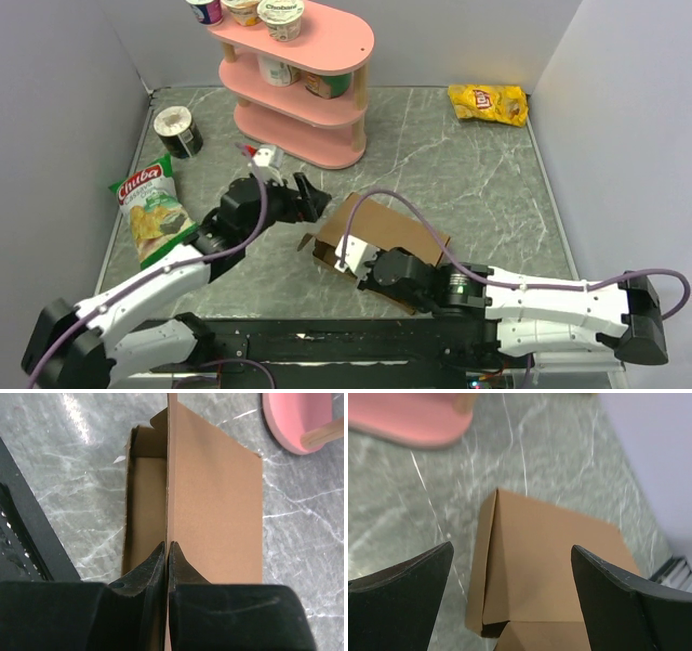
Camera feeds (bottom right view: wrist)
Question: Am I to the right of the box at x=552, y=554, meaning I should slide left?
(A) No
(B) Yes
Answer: (A) No

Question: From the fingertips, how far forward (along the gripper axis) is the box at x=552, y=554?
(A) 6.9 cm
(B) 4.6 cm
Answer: (A) 6.9 cm

